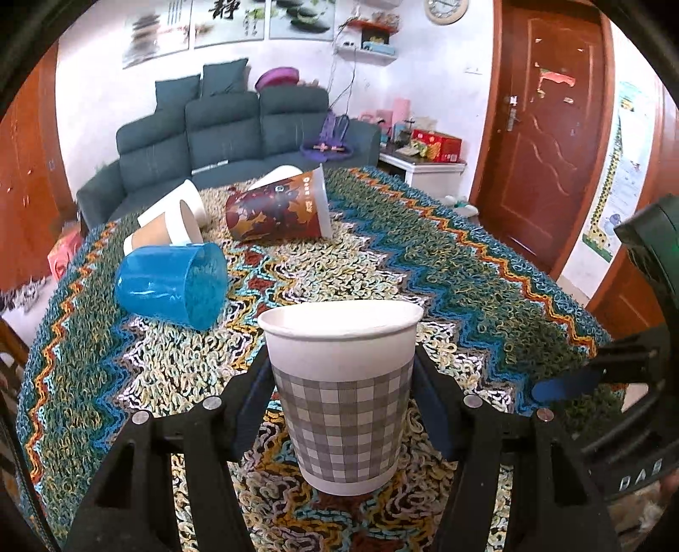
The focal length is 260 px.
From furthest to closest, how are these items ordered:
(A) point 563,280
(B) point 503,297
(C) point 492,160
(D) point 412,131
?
(D) point 412,131 → (C) point 492,160 → (A) point 563,280 → (B) point 503,297

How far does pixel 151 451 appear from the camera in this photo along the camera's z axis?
4.9cm

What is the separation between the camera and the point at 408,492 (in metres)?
0.109

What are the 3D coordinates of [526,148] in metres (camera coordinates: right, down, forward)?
(1.344, -0.976, 1.339)

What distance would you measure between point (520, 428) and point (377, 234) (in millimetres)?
289

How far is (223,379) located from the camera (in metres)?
0.161

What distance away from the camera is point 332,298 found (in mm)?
229

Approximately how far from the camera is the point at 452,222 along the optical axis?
375mm

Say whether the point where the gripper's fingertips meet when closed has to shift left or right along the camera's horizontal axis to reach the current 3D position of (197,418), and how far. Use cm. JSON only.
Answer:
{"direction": "left", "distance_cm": 4.4}

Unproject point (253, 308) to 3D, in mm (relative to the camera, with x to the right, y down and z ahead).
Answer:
(-75, 21, 216)

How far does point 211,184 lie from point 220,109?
0.681 metres

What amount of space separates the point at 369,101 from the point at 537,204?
70.15 inches

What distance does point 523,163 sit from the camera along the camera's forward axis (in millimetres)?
1406

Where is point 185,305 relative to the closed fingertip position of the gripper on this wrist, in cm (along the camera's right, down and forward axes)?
(-10.8, -2.0, 2.9)

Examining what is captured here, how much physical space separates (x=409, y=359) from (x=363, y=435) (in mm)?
34

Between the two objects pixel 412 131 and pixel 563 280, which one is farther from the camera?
pixel 412 131

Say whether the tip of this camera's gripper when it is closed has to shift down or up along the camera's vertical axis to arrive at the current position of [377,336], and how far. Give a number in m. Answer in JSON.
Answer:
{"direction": "up", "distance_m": 0.018}

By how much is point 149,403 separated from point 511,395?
0.879ft

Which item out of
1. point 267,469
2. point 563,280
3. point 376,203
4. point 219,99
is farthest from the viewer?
point 219,99

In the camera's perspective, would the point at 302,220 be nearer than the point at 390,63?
Yes

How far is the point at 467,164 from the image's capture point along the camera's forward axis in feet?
5.533

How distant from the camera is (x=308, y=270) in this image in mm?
261

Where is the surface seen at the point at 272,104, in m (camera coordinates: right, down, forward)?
(-0.519, -1.368, 1.603)

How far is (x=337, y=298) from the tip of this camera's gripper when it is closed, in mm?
100

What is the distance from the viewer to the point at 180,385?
15.2 cm

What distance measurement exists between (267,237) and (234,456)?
0.246 metres

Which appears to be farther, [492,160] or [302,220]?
[492,160]
